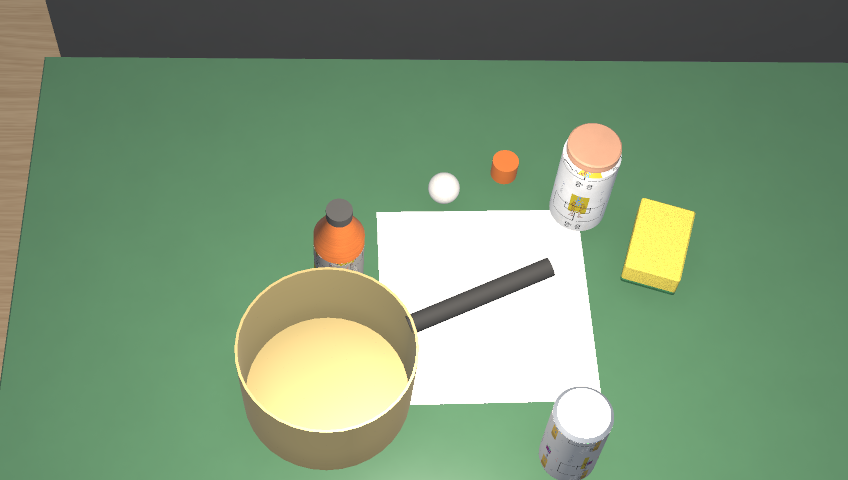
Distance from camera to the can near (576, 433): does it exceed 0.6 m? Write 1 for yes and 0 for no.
1

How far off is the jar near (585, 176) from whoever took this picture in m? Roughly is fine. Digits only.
1.6

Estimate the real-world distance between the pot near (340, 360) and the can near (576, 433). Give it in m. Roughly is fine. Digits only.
0.3

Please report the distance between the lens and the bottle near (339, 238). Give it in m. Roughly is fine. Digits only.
1.5

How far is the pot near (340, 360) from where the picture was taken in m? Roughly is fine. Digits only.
1.6

